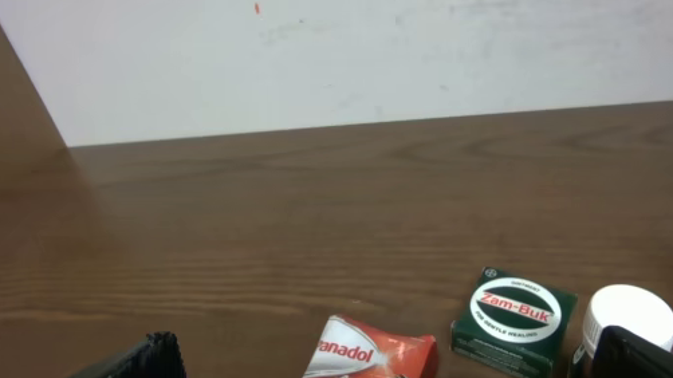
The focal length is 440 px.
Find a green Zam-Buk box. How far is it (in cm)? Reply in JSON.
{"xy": [510, 329], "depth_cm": 26.5}
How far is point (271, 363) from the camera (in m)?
0.292
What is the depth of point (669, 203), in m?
0.391
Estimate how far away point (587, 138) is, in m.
0.513
